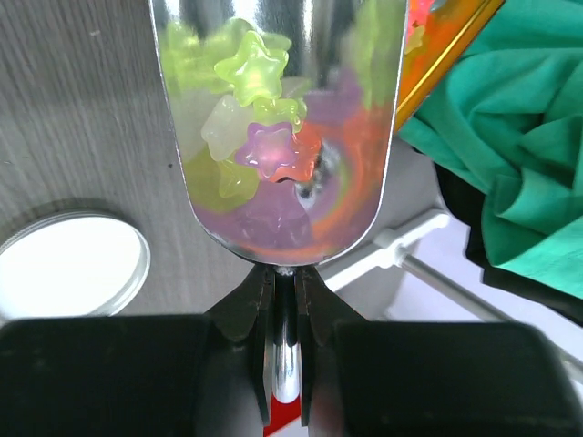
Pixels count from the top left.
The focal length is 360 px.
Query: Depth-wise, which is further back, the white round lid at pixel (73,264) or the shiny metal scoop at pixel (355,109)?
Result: white round lid
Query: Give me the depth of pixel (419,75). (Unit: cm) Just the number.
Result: 26.1
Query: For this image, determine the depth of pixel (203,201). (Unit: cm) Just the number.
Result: 10.0
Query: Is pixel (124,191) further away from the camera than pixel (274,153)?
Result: yes
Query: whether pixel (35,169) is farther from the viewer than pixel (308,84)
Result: yes
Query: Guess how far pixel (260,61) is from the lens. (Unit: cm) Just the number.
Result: 7.8
